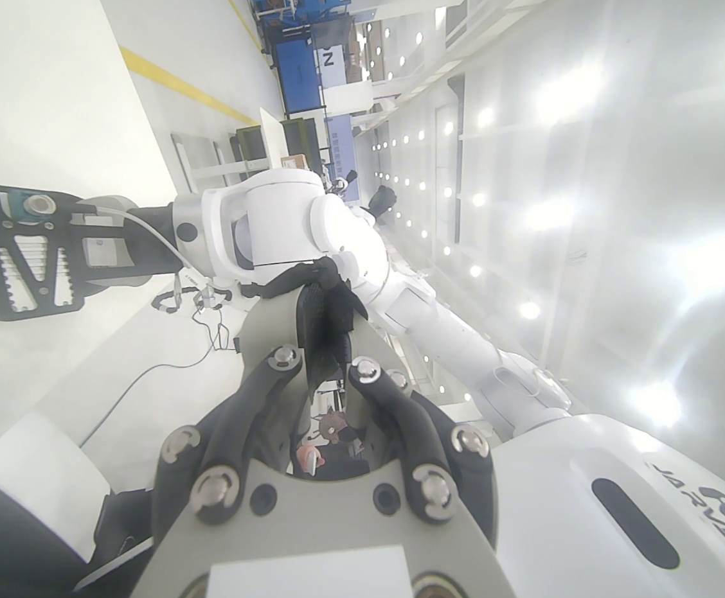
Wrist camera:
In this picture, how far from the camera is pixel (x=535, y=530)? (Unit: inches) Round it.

about 12 inches

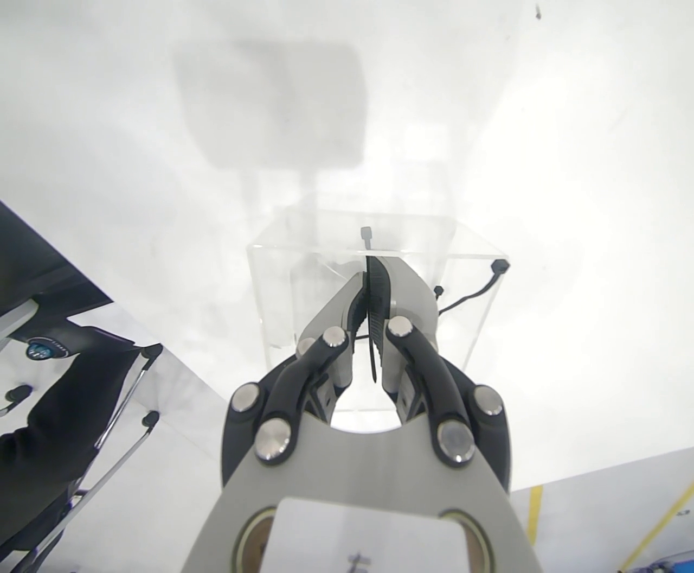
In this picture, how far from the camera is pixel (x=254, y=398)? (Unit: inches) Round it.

about 3 inches

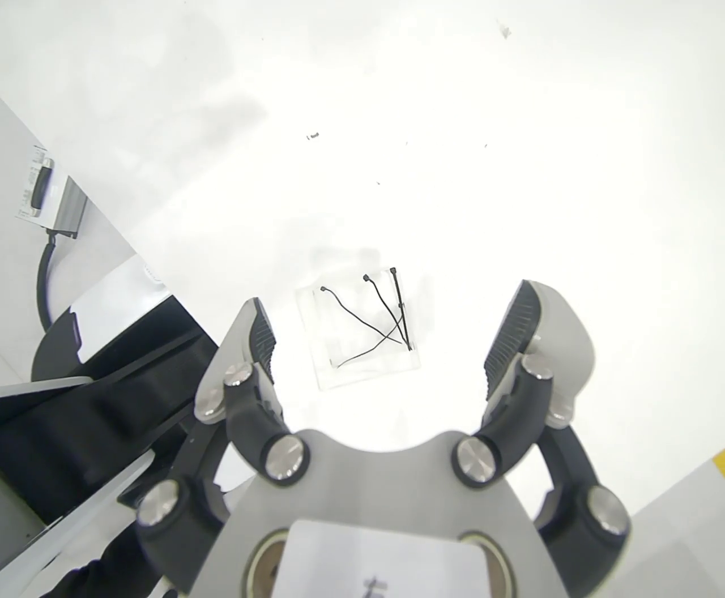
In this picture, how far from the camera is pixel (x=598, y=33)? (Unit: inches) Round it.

about 10 inches

